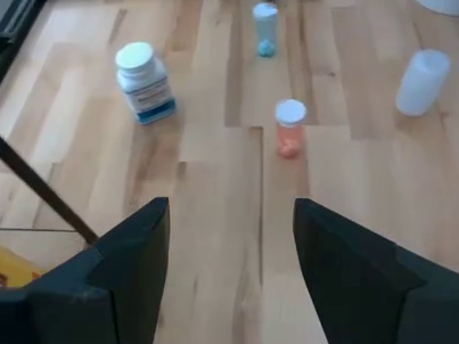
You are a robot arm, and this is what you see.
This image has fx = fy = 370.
Prompt: How far forward must the end effector still travel before its fingertips draw even with the blue label located at column 141, row 80, in mm? Digits only.
Response: 274

Prompt: Looking at the image, does the blue label located at column 141, row 80 sit to the right of the end effector? Yes or no?
Response: No

